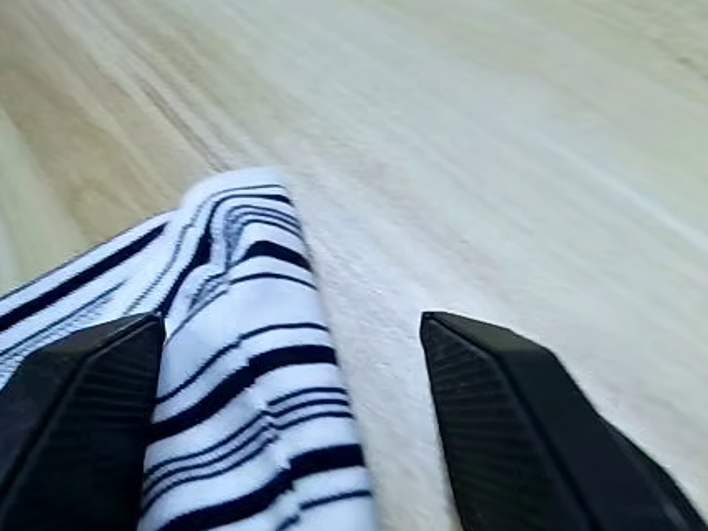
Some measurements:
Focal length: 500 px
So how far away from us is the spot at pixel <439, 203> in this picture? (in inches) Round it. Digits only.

4

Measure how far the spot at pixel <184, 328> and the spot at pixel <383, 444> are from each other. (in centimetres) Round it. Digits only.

4

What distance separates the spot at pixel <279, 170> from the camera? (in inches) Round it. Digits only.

5

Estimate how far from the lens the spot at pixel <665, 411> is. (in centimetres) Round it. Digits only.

8

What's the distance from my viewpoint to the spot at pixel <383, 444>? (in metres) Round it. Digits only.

0.08

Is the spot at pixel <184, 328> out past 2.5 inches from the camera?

Yes

